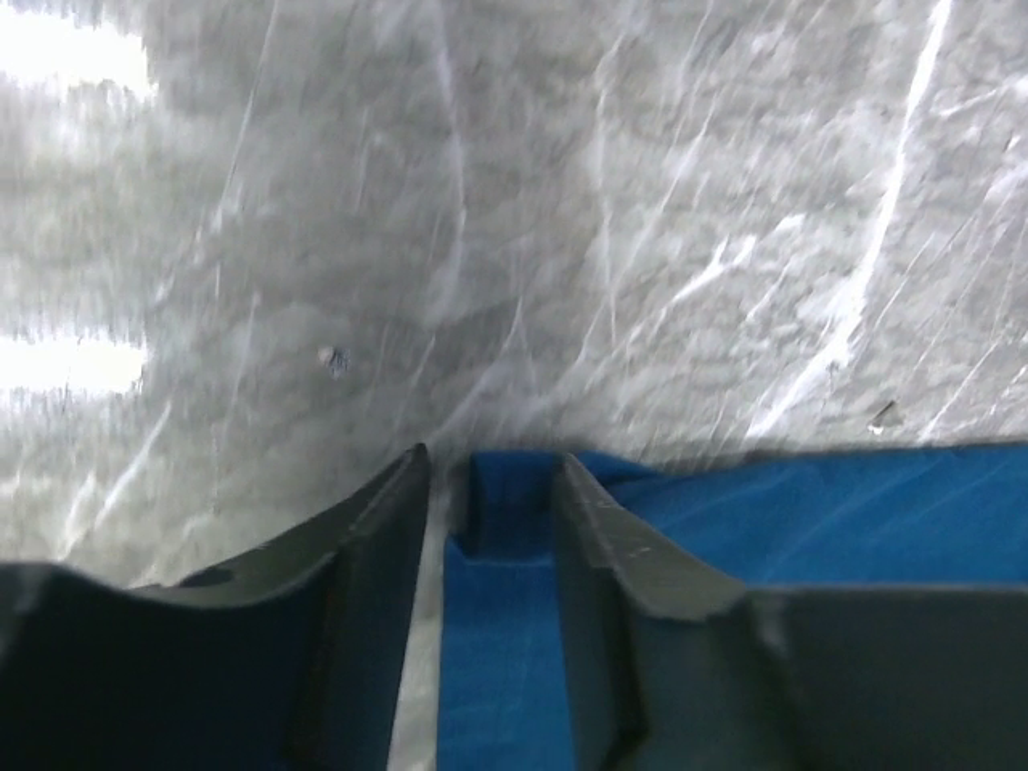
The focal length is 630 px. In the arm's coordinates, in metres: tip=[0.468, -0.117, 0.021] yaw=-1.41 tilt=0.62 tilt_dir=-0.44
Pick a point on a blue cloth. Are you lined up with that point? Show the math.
Blue cloth: pixel (916, 514)
Going straight down, the gripper lands at: (476, 449)
Offset right in the picture ~ 0.165 m
Offset up in the picture ~ -0.053 m
Picture right, in the arm's axes = (cos(yaw), sin(yaw)) = (cos(-1.41), sin(-1.41)) = (0.160, -0.987)
Picture up, in the arm's axes = (-sin(yaw), cos(yaw)) = (0.987, 0.160)
Move = offset right * picture right + offset up * picture up = 0.165 * (0.160, -0.987) + (-0.053) * (0.987, 0.160) = (-0.026, -0.171) m
Target = tip + move = (0.468, -0.117) + (-0.026, -0.171) = (0.442, -0.288) m
Distance to move = sqrt((-0.026)**2 + (-0.171)**2) = 0.173 m
Lined up (within 0.02 m)? 0.173 >= 0.02, so no
